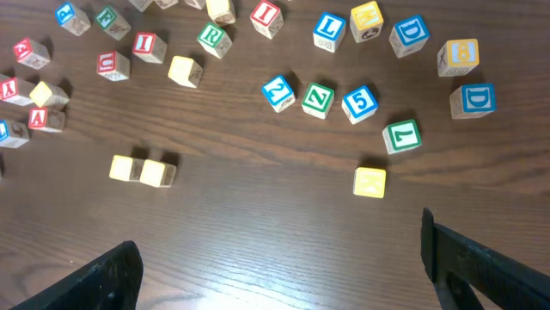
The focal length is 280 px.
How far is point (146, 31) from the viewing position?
1.385 feet

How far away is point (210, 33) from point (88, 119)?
0.234 metres

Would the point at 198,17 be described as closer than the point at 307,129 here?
No

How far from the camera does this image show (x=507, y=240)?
0.298 m

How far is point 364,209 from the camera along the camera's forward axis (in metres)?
0.330

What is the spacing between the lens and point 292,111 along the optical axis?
36.2 centimetres

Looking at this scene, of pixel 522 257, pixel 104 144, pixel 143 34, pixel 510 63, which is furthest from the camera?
pixel 104 144

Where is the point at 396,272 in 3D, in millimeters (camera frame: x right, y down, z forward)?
(141, 135, 315)

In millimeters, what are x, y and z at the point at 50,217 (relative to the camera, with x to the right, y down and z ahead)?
(-334, 96, 416)

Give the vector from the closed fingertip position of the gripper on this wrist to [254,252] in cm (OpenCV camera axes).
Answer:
(-2.2, 8.9, 25.4)

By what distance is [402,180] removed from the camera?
12.85 inches

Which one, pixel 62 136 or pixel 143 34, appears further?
pixel 62 136

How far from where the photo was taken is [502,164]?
30.8 centimetres

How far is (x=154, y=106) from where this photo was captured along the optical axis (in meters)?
0.404

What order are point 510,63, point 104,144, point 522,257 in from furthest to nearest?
1. point 104,144
2. point 510,63
3. point 522,257

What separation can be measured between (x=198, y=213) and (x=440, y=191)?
0.977 feet

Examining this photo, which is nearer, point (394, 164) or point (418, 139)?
point (418, 139)

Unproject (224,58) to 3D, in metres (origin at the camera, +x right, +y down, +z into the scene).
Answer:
(-0.067, -0.134, 0.391)

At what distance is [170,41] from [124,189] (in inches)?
8.91

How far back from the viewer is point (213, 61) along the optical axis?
0.394 m

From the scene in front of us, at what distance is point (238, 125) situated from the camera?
0.375m

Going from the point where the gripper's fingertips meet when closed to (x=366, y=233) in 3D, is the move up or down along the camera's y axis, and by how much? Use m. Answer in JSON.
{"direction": "down", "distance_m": 0.059}

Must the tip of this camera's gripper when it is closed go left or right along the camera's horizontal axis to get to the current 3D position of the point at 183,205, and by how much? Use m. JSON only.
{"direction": "left", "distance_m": 0.120}

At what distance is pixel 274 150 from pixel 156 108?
186 mm

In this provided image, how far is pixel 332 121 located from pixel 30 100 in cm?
47.2

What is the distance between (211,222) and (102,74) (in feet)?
0.866

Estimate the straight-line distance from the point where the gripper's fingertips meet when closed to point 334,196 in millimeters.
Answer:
256
